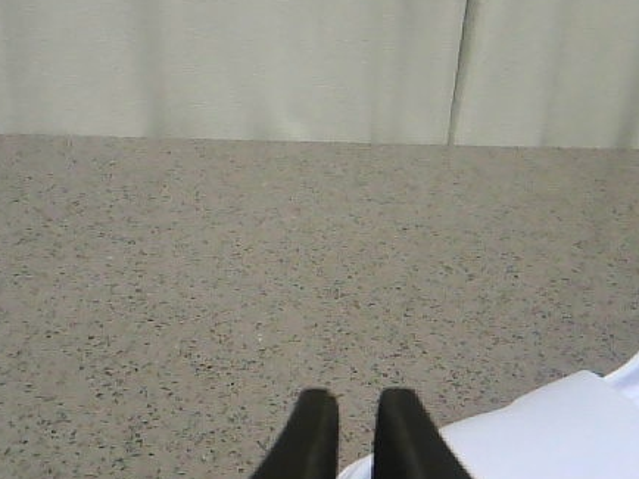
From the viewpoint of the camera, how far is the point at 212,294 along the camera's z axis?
1.335ft

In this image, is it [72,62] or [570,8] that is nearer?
[72,62]

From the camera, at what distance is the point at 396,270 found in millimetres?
450

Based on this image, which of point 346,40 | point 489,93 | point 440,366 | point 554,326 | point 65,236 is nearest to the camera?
point 440,366

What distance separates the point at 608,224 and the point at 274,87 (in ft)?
0.942

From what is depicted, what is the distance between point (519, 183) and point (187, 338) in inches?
13.23

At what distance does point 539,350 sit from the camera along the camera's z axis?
391mm

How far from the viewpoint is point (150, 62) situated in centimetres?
57.1

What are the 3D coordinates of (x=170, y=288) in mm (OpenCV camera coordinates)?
(-83, 27, 409)

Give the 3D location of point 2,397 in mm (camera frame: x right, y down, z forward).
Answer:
(-135, 67, 322)

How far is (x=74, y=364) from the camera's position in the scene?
34.5 centimetres

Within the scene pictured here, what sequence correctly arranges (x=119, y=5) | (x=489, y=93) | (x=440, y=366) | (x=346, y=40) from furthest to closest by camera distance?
1. (x=489, y=93)
2. (x=346, y=40)
3. (x=119, y=5)
4. (x=440, y=366)

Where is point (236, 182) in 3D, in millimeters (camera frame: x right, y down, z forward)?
(-61, -42, 538)

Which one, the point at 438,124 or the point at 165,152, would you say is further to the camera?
the point at 438,124

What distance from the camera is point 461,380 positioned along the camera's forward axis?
36.1cm

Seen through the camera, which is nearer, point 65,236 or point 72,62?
point 65,236

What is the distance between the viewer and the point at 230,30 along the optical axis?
57.2 cm

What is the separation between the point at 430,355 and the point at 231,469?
4.97 inches

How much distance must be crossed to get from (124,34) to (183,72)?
0.051 m

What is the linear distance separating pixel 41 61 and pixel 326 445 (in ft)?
1.731

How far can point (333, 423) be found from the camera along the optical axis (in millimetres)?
99

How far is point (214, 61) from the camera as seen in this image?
0.581m

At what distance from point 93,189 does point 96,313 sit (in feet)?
0.486
